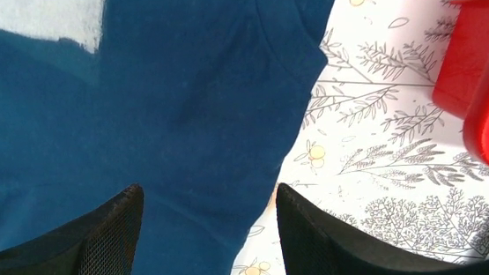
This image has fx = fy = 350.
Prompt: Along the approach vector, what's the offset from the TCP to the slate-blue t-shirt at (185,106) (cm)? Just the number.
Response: 8.5

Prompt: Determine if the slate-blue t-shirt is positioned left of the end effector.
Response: Yes

